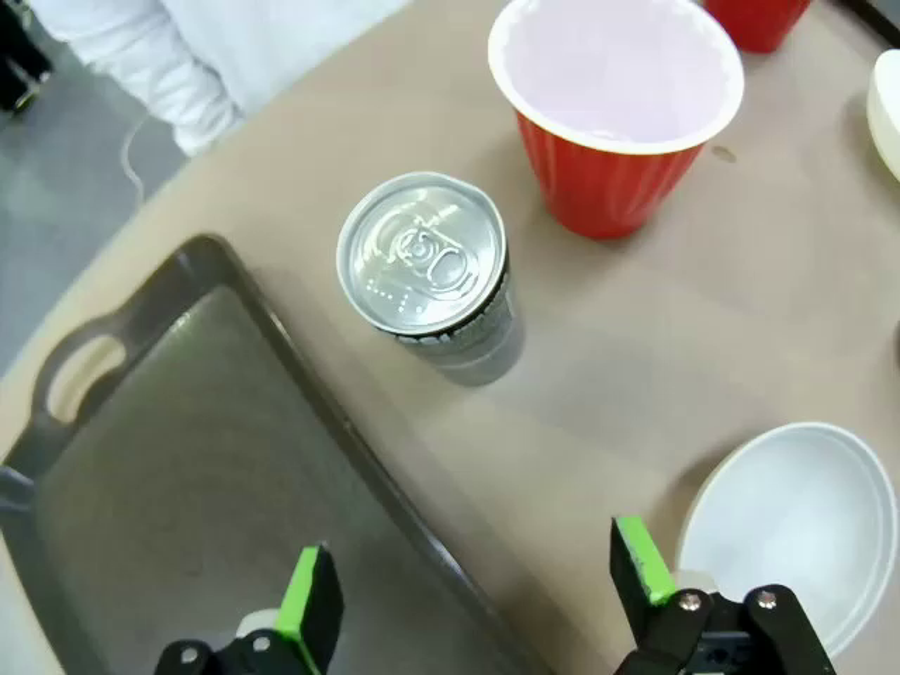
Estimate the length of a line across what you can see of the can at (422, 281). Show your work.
Actual size ~ 4.6 cm
Endpoints: (347, 295), (508, 267)
Size in the image = sqrt((508 - 347)**2 + (295 - 267)**2) = 163 px
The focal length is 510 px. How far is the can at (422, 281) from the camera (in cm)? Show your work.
Distance from the camera = focal length * actual size / size in the image = 510 * 4.6 / 163 = 14.4 cm
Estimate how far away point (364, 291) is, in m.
0.146
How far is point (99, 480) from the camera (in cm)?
26.9
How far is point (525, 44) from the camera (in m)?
0.164
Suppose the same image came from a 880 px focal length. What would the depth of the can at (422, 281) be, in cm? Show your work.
Distance from the camera = focal length * actual size / size in the image = 880 * 4.6 / 163 = 24.8 cm
